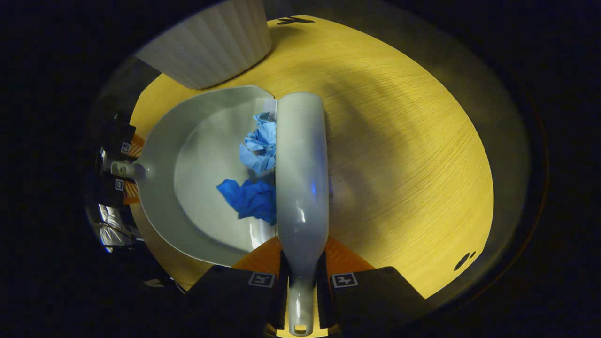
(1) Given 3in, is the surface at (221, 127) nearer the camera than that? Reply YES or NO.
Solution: NO
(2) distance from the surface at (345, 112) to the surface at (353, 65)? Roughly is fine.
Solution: I'd say 4in.
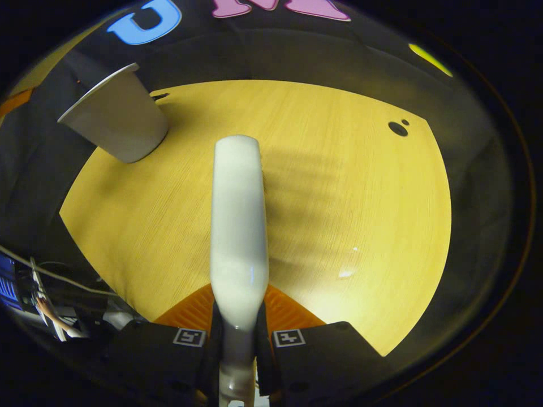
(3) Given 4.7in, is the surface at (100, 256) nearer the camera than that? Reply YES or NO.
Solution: NO
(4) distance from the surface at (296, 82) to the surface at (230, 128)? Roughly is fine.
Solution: I'd say 11in.
